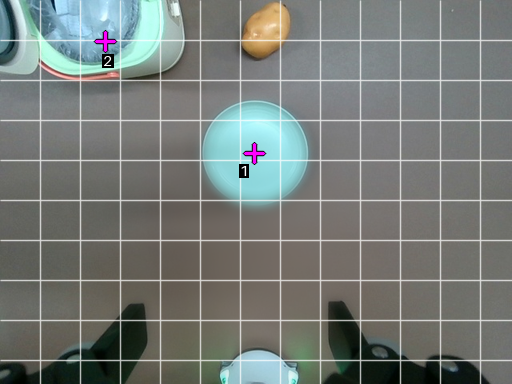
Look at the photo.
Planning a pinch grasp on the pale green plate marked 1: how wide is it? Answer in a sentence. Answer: I'd put it at 20.2 centimetres.
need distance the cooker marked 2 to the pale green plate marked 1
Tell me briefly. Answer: ~30.2 centimetres
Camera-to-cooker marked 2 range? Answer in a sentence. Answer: It's 39.3 centimetres away.
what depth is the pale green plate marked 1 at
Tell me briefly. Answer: 59.6 centimetres or so.
